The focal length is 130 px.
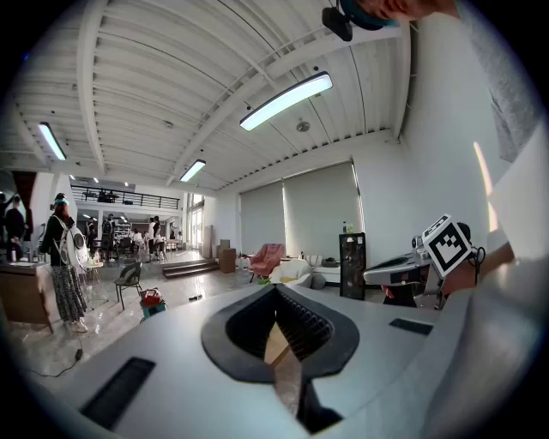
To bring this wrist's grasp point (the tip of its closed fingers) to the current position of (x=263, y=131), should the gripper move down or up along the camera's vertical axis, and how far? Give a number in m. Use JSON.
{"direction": "up", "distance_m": 1.637}

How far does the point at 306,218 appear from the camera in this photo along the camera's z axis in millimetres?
2942

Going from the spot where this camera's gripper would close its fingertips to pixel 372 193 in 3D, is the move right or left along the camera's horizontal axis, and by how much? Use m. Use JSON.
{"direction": "right", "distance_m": 1.816}

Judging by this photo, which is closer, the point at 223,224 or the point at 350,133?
the point at 350,133

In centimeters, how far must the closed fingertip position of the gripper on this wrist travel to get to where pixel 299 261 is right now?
268.8

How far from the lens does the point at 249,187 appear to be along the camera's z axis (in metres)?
3.83

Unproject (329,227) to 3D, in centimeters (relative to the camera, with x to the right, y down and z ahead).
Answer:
(118.9, 13.1, 262.3)

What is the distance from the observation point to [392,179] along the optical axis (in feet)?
5.92

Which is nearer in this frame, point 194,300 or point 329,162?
point 194,300

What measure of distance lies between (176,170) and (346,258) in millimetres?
3943

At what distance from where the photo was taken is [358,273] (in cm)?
166.8

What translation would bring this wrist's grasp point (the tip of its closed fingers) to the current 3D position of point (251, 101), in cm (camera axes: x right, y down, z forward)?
(-30.3, -167.6, 126.1)

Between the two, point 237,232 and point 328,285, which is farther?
point 237,232

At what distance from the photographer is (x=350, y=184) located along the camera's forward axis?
241.1 cm

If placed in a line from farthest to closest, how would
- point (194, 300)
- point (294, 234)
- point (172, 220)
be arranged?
point (172, 220) → point (294, 234) → point (194, 300)

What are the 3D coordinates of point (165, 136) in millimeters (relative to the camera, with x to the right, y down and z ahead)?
(-1923, -1519, 1674)

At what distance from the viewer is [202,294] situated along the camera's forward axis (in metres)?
2.12

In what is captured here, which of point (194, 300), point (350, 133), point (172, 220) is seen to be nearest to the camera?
point (194, 300)

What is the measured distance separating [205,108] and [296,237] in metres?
3.01

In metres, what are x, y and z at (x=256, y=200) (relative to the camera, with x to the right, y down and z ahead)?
(-0.505, -0.643, 3.865)

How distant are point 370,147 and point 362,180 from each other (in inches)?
28.48

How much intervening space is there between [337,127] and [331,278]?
2881 millimetres

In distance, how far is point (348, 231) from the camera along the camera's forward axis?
6.329 feet

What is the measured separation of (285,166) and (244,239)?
250.2 cm

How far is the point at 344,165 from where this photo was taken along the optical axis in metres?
2.49

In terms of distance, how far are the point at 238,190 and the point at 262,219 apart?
1318mm

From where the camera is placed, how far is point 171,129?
156.4cm
